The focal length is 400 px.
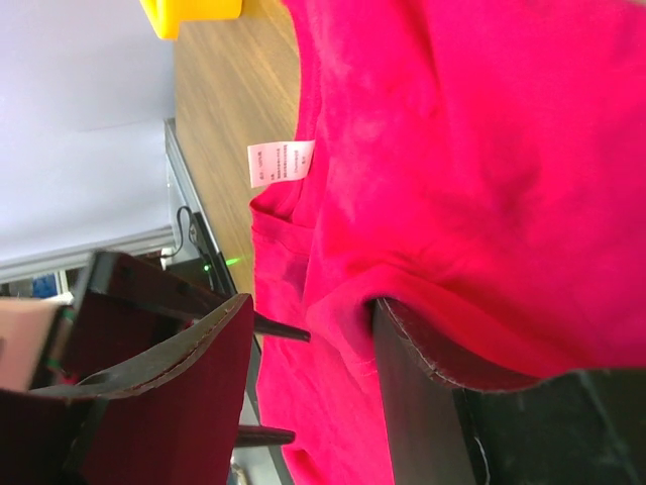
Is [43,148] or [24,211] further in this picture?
[24,211]

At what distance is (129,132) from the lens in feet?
2.206

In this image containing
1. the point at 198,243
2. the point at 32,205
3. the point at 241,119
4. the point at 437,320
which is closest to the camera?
the point at 437,320

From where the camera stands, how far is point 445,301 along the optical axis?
0.144 m

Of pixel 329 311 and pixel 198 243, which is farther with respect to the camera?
pixel 198 243

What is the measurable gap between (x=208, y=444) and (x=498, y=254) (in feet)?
0.355

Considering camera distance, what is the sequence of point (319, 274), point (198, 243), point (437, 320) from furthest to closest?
1. point (198, 243)
2. point (319, 274)
3. point (437, 320)

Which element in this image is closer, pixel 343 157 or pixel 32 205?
pixel 343 157

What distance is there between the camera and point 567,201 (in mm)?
111

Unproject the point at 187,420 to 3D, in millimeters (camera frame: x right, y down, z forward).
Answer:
(-27, 34, 77)

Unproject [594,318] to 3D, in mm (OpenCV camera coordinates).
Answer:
(78, 21, 115)

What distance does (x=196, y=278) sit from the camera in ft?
1.777

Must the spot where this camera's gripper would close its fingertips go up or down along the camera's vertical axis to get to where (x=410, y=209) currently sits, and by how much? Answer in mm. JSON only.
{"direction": "up", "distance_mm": 34}

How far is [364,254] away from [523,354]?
0.087 metres

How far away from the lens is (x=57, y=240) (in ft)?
2.608

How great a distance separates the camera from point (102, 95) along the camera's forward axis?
0.600 m

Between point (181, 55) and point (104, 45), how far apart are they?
0.154 metres

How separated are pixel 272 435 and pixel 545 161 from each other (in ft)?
0.615

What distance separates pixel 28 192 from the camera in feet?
2.231

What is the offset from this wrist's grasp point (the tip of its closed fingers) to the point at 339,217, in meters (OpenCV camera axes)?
(0.013, -0.034, 0.063)

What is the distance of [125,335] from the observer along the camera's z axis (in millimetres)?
214

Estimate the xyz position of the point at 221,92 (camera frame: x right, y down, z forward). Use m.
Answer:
(-0.098, -0.145, 0.376)

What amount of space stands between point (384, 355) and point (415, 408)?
4.0 centimetres

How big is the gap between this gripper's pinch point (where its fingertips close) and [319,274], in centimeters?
7.2

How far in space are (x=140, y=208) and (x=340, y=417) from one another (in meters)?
0.687

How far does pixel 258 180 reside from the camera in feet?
0.749

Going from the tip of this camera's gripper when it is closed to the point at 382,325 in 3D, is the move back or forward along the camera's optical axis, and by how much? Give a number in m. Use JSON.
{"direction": "back", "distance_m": 0.029}
